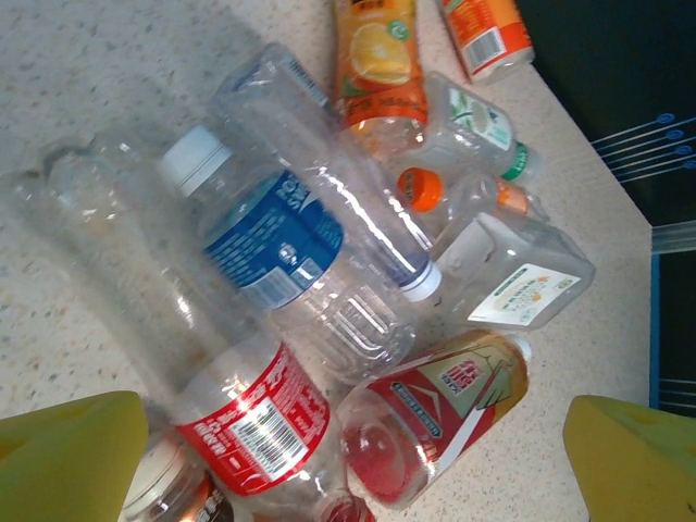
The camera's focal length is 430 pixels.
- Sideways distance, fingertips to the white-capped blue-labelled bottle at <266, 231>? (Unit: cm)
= left by 4.0
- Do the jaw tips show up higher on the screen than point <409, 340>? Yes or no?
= no
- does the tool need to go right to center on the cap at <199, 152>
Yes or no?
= no
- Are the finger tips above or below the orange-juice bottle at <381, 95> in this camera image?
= below
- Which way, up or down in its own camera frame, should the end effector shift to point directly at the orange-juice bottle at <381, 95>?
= up
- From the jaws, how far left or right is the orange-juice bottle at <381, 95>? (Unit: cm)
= right by 1.5
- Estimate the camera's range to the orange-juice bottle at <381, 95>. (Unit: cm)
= 26.1
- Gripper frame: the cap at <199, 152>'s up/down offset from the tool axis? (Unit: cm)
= up by 2.9
